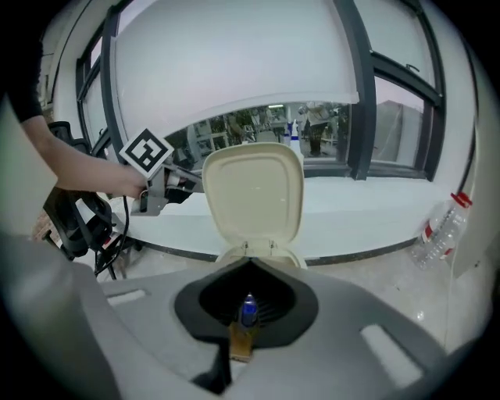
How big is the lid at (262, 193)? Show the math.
Actual size ≈ 18.7 cm
Opposite edges: (207, 196), (302, 191)
Apparent size = √((302 − 207)² + (196 − 191)²) = 95 px
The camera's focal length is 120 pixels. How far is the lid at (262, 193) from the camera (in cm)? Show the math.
Distance = focal length × actual size ÷ apparent size = 120 × 18.7 ÷ 95 = 23.6 cm
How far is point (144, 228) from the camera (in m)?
0.628
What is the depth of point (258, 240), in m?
0.279
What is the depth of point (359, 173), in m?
0.483
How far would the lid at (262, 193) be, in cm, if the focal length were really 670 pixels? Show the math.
Distance = focal length × actual size ÷ apparent size = 670 × 18.7 ÷ 95 = 131.9 cm
